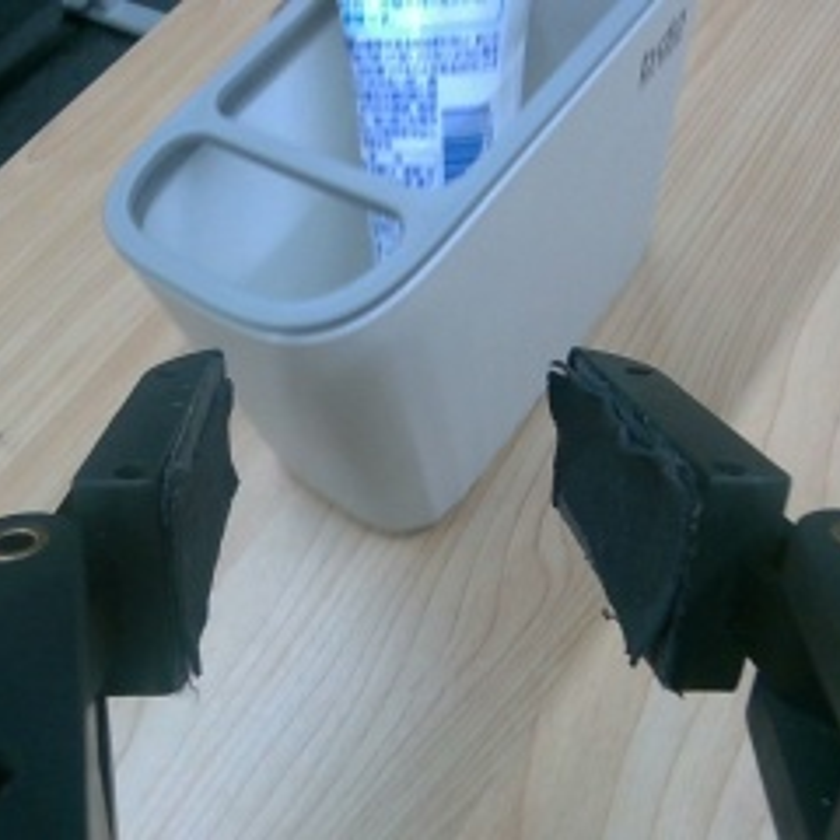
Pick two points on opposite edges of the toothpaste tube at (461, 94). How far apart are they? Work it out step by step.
Physical size ~ 3.7 cm
Edge pixels: (358, 94), (519, 94)
Apparent size = 519 - 358 = 161 px
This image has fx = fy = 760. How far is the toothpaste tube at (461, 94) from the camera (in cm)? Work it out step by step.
Depth = focal length * physical size / apparent size = 760 * 3.7 / 161 = 17.5 cm
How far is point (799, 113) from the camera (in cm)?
27.3
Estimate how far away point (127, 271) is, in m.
0.317
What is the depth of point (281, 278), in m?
0.205
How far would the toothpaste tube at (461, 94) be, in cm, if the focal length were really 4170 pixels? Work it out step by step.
Depth = focal length * physical size / apparent size = 4170 * 3.7 / 161 = 95.8 cm
